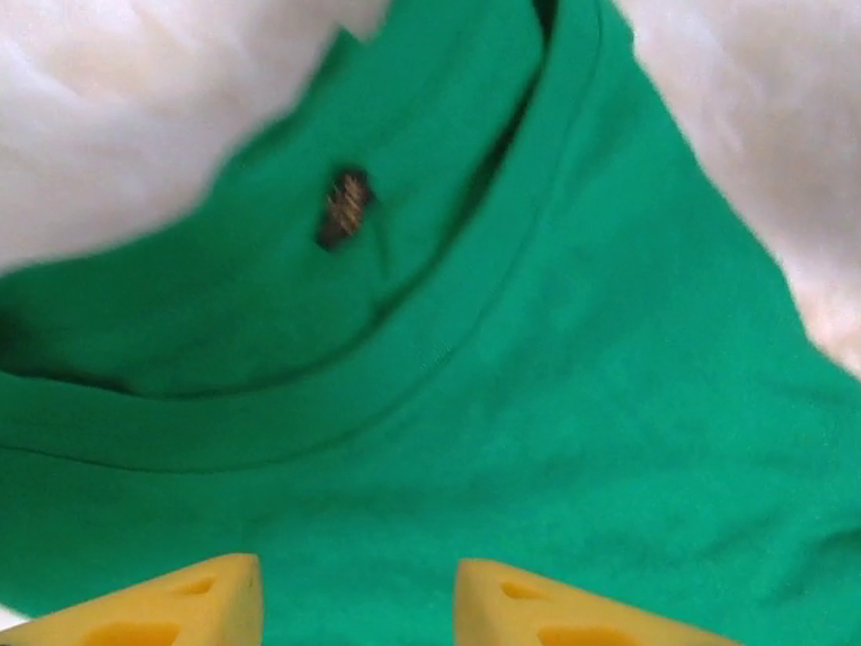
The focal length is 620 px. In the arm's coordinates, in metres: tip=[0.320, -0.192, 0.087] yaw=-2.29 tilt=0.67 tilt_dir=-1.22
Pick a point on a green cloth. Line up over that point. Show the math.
Green cloth: pixel (549, 372)
Going straight down, the gripper lands at: (271, 533)
Error right in the picture ≈ 0.079 m
Error up in the picture ≈ 0.042 m
Picture right, in the arm's axes = (cos(yaw), sin(yaw)) = (cos(-2.29), sin(-2.29)) = (-0.659, -0.752)
Picture up, in the arm's axes = (-sin(yaw), cos(yaw)) = (0.752, -0.659)
Move = error right × picture right + error up × picture up = 0.079 × (-0.659, -0.752) + 0.042 × (0.752, -0.659) = (-0.020, -0.087) m
New position = tip + move = (0.320, -0.192) + (-0.020, -0.087) = (0.300, -0.279) m
Length of the move = √((-0.020)² + (-0.087)²) = 0.089 m
Lined up already (within 0.02 m)? 0.089 ≥ 0.02, so no
